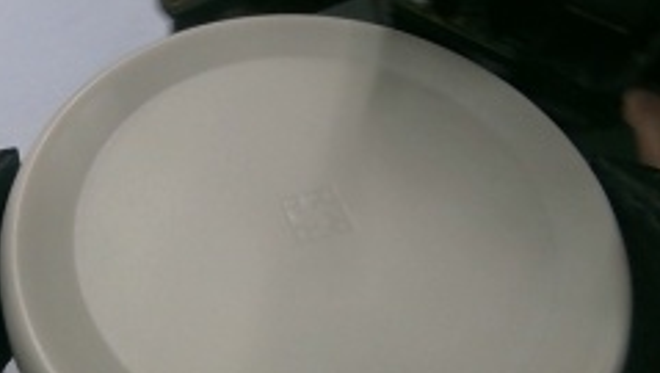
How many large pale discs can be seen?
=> There is one large pale disc.
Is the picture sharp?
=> No, it looks soft and slightly blurry.
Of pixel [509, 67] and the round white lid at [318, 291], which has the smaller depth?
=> The round white lid at [318, 291] is in front.
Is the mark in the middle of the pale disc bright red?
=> No, it's a faint, pale mark.
